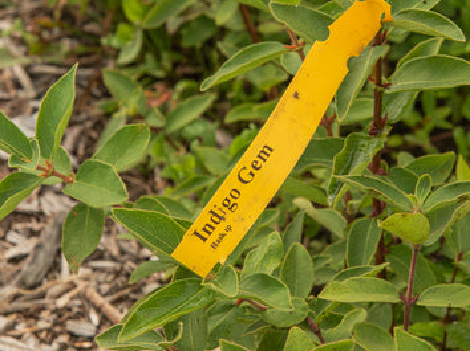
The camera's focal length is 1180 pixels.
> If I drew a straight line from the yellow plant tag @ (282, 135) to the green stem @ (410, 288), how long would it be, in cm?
8.5 cm
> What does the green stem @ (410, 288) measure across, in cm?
0.3 cm
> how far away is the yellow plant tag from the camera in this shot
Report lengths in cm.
49.7 cm
